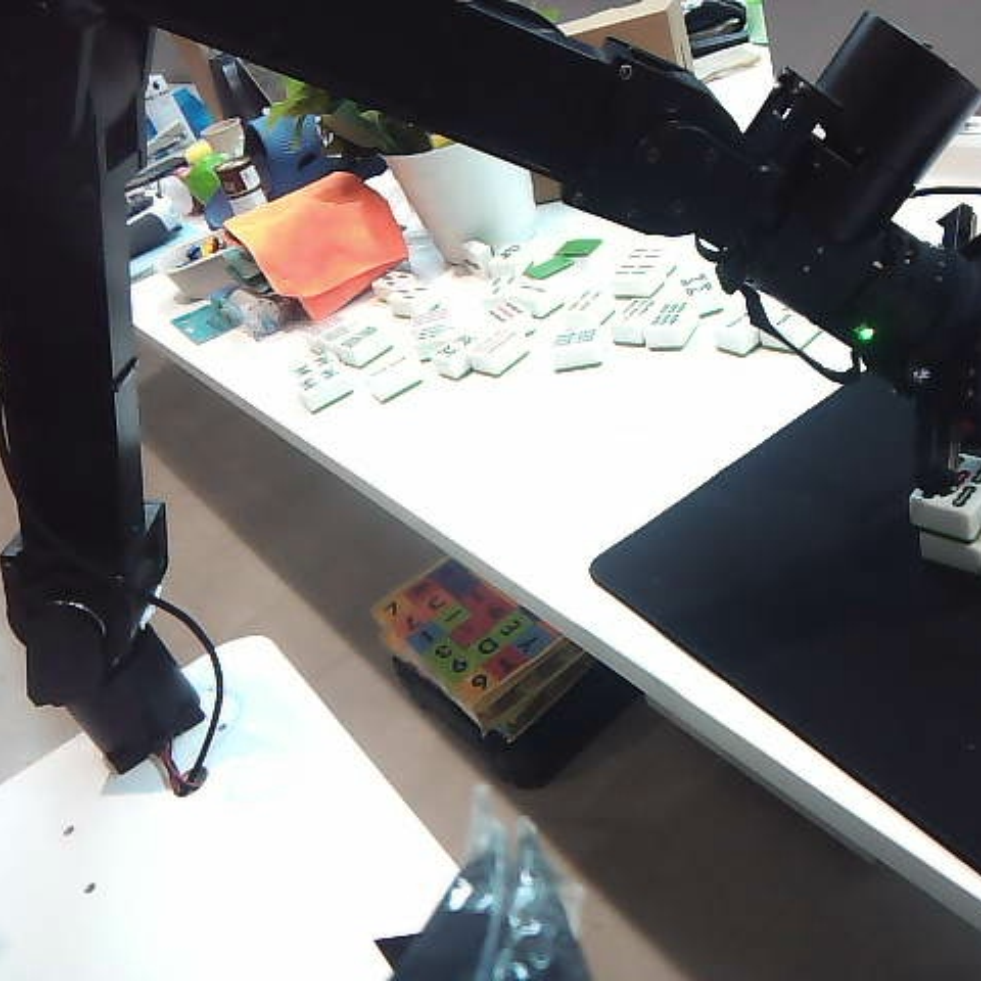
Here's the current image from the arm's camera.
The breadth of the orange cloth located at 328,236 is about 6.3 inches.
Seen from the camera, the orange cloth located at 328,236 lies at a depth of 39.9 inches.
